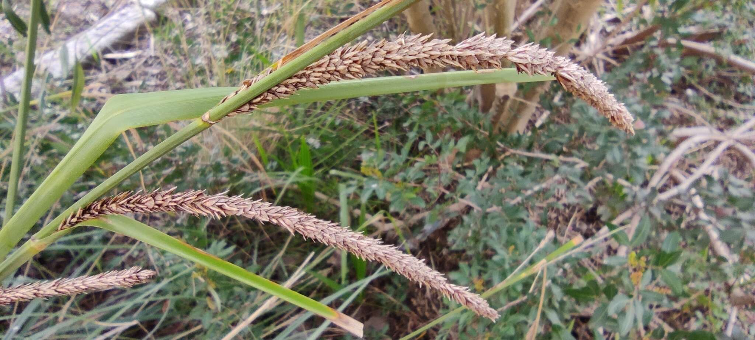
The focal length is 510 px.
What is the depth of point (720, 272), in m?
0.24
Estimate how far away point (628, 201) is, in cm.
28.0
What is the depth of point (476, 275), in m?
0.26
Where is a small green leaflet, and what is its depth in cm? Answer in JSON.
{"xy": [77, 85], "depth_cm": 22.0}
